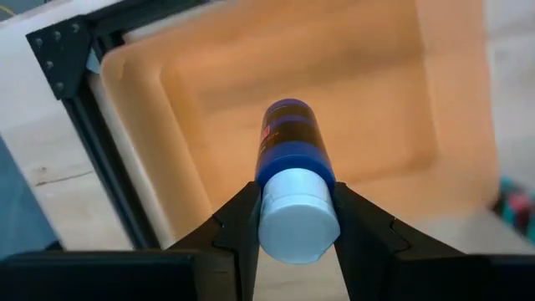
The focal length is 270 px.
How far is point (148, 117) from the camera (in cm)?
25.3
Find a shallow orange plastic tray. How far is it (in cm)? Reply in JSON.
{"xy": [209, 75], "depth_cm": 25.2}
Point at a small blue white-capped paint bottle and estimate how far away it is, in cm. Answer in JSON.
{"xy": [287, 144], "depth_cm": 10.6}
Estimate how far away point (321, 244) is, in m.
0.085
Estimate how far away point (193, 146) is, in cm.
27.7
